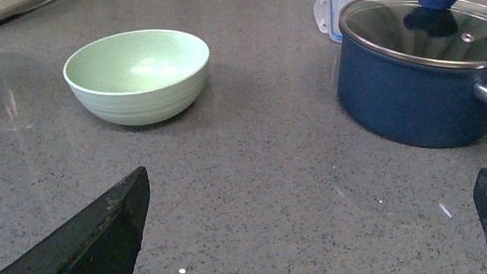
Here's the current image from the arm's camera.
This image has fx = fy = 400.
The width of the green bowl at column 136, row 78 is 12.5 cm.
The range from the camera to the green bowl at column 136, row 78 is 43.7 cm.
